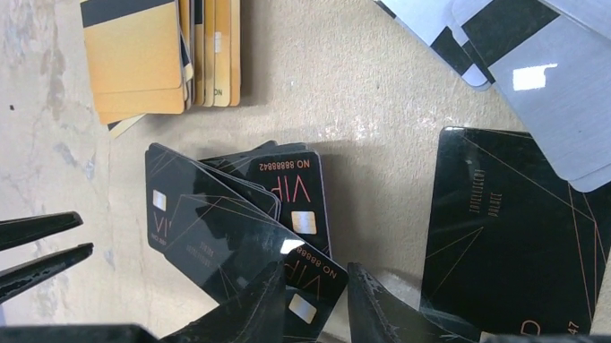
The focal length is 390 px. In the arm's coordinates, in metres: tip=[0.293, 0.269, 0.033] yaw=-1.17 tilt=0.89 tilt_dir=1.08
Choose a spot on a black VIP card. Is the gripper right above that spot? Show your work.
Black VIP card: at (522, 231)
Where the gripper would land: (317, 274)
Gap right in the image ~ 0.065 m
Gap up in the image ~ 0.022 m
Image right, in the arm's axes = (cos(yaw), sin(yaw)) = (cos(-1.17), sin(-1.17)) = (0.390, -0.921)
Image up, in the arm's axes = (-sin(yaw), cos(yaw)) = (0.921, 0.390)
Move = gap right * image right + gap up * image up = 0.065 * (0.390, -0.921) + 0.022 * (0.921, 0.390) = (0.046, -0.051) m
Target = tip + move = (0.293, 0.269) + (0.046, -0.051) = (0.339, 0.218) m
Distance to move = sqrt(0.046**2 + (-0.051)**2) = 0.069 m
Lined up (within 0.02 m)? 0.069 >= 0.02, so no
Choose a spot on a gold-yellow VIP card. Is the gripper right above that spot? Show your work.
Gold-yellow VIP card: at (219, 80)
Where the gripper would land: (317, 274)
Gap right in the image ~ -0.058 m
Gap up in the image ~ 0.078 m
Image right, in the arm's axes = (cos(yaw), sin(yaw)) = (cos(-1.17), sin(-1.17)) = (0.390, -0.921)
Image up, in the arm's axes = (-sin(yaw), cos(yaw)) = (0.921, 0.390)
Move = gap right * image right + gap up * image up = -0.058 * (0.390, -0.921) + 0.078 * (0.921, 0.390) = (0.049, 0.084) m
Target = tip + move = (0.293, 0.269) + (0.049, 0.084) = (0.342, 0.353) m
Distance to move = sqrt(0.049**2 + 0.084**2) = 0.097 m
Lined up (within 0.02 m)? 0.097 >= 0.02, so no
